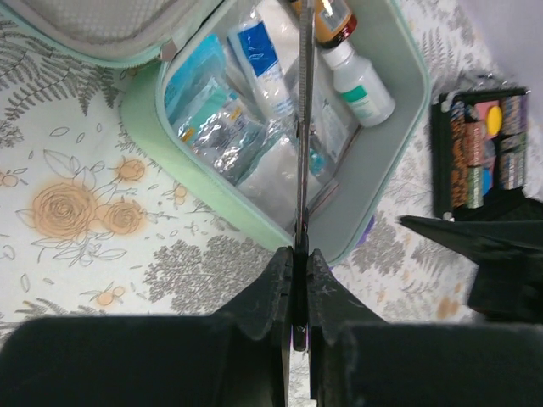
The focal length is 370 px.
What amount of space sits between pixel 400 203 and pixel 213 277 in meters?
0.301

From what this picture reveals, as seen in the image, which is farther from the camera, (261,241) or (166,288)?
(261,241)

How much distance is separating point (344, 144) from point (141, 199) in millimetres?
232

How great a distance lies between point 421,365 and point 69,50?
0.761ft

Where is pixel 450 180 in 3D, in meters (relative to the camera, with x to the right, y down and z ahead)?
(0.276, -0.036, 0.540)

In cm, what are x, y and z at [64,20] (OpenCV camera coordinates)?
(-10.3, -9.2, 19.2)

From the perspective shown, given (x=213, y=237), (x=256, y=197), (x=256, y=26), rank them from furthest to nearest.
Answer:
(x=213, y=237)
(x=256, y=197)
(x=256, y=26)

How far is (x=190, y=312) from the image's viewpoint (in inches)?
13.79

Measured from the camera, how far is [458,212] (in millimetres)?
568

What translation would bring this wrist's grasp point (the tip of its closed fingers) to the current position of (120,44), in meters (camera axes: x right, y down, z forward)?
(-0.094, -0.108, 0.061)

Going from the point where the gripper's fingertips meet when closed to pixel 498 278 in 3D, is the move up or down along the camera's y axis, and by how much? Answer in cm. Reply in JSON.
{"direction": "down", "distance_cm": 3.4}

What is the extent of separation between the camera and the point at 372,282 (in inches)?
19.83

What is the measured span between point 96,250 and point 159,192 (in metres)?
0.066

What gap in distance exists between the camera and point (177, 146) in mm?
244

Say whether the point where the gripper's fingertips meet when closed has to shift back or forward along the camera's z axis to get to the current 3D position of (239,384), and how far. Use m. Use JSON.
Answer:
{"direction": "back", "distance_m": 0.104}

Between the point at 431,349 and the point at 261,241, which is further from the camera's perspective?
the point at 261,241

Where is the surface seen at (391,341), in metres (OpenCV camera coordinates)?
(0.011, 0.012, 0.032)

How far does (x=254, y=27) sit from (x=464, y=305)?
644 millimetres

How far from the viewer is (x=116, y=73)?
29.4 centimetres

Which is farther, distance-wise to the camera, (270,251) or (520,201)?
(520,201)

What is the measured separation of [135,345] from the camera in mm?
33

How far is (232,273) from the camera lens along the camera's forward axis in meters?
0.372

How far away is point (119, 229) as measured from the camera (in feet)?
1.006

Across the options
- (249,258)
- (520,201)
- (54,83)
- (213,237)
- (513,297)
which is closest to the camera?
(513,297)

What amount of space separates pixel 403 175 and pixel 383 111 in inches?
5.82

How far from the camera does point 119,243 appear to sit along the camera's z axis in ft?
1.010

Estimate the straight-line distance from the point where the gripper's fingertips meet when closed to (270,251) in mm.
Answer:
249
